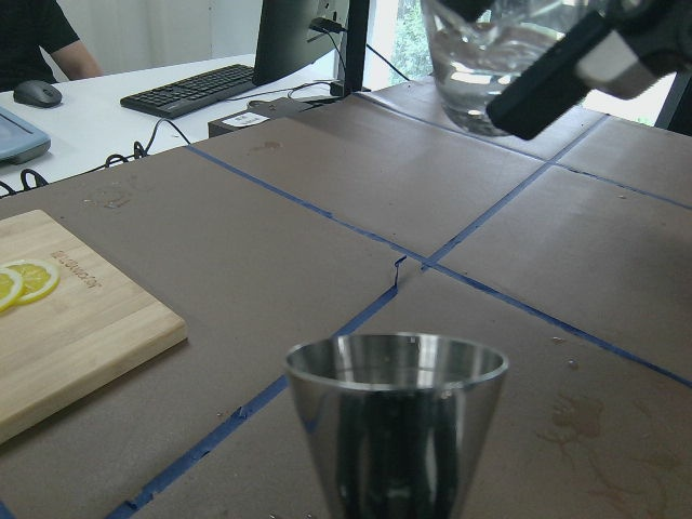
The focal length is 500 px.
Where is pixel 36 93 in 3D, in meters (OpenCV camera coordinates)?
(-0.650, -0.354, 1.048)

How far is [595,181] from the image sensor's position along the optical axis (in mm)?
758

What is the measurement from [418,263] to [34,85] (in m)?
0.982

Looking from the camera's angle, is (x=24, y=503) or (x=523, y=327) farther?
(x=523, y=327)

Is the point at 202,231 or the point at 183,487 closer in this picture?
the point at 183,487

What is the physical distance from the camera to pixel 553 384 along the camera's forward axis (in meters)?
0.395

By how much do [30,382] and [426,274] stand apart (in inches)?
13.55

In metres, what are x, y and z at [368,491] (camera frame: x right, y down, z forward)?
(0.004, 0.044, 0.097)

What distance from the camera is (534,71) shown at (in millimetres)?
151

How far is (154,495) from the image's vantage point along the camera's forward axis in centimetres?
28.9

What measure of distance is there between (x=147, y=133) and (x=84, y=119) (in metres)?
0.146

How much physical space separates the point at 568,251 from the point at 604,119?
0.621 meters

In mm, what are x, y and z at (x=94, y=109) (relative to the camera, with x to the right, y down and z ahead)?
(-537, -325, 1069)

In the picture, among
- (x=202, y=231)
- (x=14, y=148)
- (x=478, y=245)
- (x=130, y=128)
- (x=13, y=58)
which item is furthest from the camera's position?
(x=13, y=58)

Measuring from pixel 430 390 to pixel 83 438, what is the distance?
30.2 centimetres

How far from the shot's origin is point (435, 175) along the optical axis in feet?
2.336

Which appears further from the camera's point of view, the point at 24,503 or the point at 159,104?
the point at 159,104

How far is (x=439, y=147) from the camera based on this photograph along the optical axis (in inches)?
31.81

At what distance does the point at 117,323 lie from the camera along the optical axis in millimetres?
378

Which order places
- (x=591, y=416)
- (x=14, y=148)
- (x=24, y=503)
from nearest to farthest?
(x=24, y=503) → (x=591, y=416) → (x=14, y=148)

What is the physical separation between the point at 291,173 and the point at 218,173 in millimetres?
94

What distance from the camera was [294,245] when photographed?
0.525 meters

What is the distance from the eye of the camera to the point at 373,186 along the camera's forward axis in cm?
66.4
